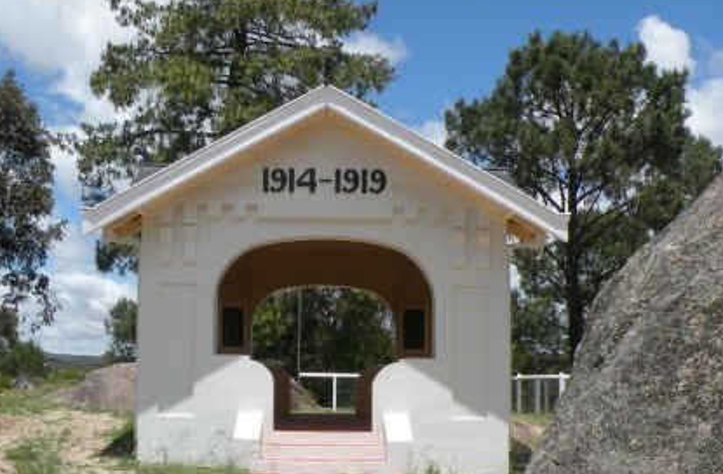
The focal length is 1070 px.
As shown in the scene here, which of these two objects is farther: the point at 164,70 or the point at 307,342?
the point at 307,342

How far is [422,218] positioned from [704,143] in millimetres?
20968

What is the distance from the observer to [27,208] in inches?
1328

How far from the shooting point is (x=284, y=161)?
46.5ft

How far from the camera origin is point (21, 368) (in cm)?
3491

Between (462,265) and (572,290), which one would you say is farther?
(572,290)

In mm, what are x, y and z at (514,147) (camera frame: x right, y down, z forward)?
(4379, -2563, 30892)

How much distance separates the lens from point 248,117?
2615 centimetres

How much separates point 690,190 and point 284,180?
19.5m

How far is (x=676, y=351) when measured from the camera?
3.60m

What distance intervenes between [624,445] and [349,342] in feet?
96.3

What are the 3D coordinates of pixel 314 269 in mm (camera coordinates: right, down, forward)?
(-892, 611, 20320)

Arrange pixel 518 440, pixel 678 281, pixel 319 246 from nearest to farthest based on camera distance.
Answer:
1. pixel 678 281
2. pixel 518 440
3. pixel 319 246

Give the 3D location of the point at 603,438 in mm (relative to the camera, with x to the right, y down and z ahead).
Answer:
(820, 682, 3645)

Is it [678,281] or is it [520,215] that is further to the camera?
[520,215]

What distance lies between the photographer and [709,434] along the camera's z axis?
11.1 feet

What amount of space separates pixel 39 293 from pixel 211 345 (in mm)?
23071

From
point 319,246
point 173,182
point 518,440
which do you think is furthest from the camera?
point 319,246

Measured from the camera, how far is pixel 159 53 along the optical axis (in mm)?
28428

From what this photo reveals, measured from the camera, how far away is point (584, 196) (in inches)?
1216

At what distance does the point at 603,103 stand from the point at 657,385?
27.9 m

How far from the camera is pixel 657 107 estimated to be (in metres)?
30.8

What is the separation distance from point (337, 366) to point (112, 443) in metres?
17.7
